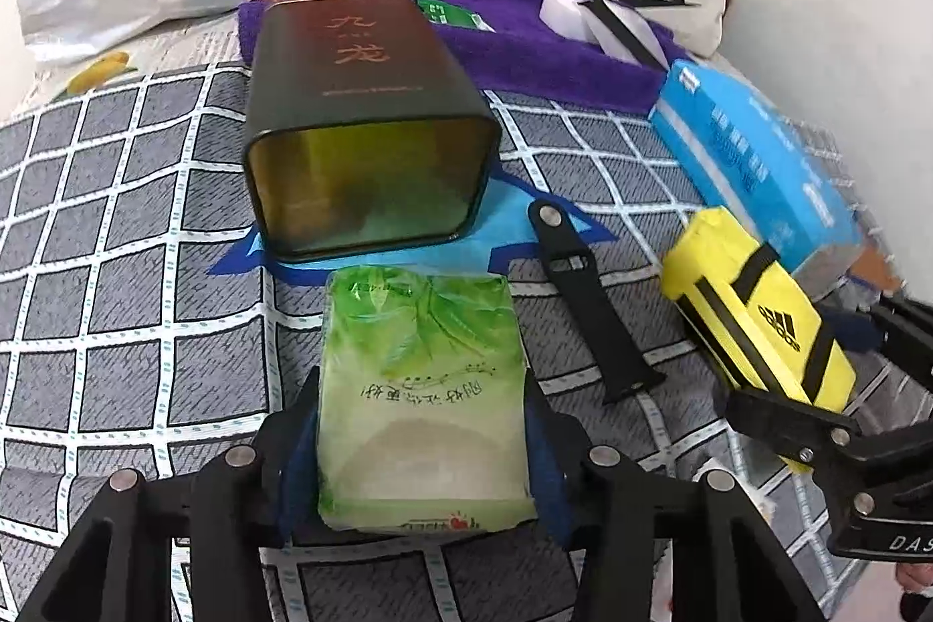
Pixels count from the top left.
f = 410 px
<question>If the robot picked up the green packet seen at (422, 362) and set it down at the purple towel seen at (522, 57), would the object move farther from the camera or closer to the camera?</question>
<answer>farther</answer>
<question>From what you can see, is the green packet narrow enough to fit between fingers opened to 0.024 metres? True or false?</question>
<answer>False.</answer>
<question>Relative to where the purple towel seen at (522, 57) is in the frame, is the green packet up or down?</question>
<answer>down</answer>
